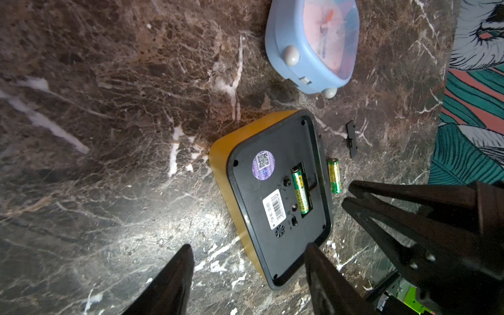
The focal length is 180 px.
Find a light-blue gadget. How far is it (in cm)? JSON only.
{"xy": [296, 61], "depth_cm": 14.2}
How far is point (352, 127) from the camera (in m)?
0.269
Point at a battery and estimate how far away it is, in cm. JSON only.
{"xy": [333, 165], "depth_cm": 24.3}
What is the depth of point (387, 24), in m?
0.281
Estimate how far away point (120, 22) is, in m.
0.115
